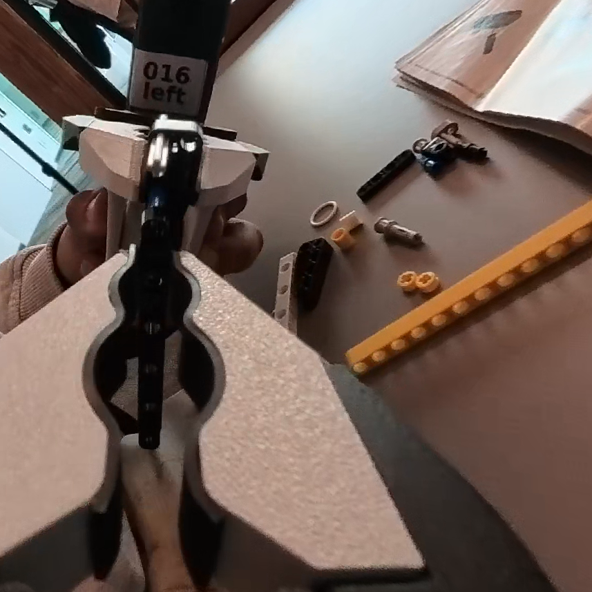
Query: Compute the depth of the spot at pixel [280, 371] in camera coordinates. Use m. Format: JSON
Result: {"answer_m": 0.094}
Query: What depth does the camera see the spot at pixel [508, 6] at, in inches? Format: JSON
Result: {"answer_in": 12.4}
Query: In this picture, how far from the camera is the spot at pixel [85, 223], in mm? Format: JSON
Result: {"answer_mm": 234}
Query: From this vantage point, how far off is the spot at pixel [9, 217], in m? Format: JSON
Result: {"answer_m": 4.406}
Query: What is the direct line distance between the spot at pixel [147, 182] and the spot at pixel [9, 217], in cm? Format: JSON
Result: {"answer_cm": 497.5}
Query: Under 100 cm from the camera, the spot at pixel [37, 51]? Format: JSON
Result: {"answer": false}
